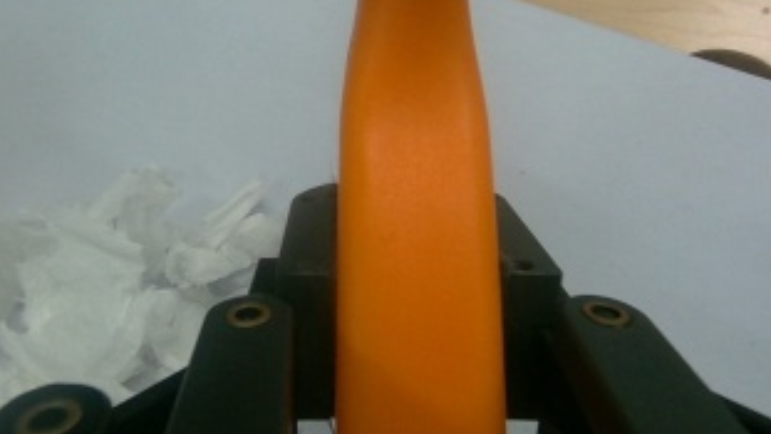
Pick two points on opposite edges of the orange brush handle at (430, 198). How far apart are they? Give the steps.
Physical span ≈ 2.2 cm
Edges: (340, 198), (492, 198)
Span in pixels = 492 − 340 = 152 px
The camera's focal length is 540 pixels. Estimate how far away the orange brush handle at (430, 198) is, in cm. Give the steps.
Depth = focal length × physical span ÷ span in pixels = 540 × 2.2 ÷ 152 = 7.8 cm
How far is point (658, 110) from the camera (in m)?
0.221
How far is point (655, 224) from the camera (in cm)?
19.3
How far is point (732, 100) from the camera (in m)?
0.221
